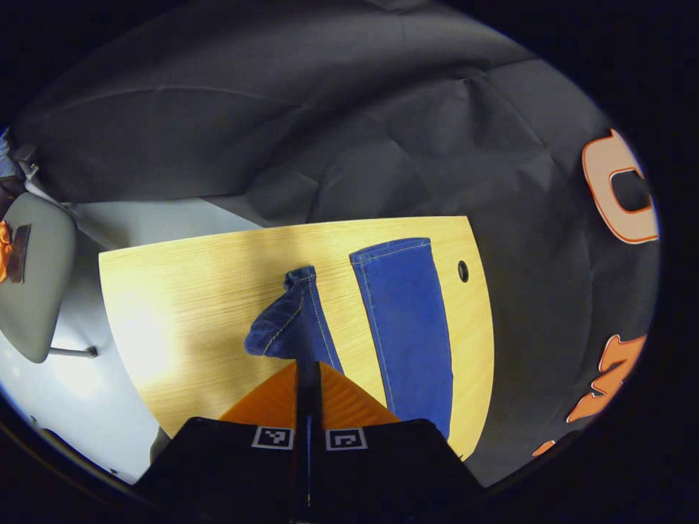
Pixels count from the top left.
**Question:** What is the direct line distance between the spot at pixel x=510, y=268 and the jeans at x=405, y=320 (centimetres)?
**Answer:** 47.0 centimetres

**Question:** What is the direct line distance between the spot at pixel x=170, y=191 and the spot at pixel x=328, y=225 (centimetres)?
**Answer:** 82.4 centimetres

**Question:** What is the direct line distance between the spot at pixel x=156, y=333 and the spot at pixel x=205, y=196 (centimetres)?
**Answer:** 106.7 centimetres

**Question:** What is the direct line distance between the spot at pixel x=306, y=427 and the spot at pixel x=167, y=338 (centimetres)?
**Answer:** 18.4 centimetres

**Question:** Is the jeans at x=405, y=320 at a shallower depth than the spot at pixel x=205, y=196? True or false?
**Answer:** true

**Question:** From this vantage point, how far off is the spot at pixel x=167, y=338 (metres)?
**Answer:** 0.164 metres

